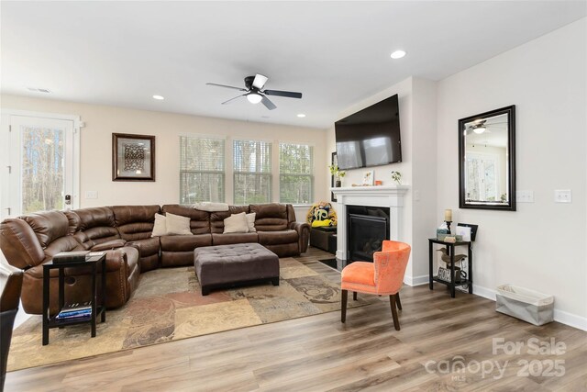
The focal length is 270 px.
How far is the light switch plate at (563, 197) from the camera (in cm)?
253.7
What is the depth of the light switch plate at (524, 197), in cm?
282.4
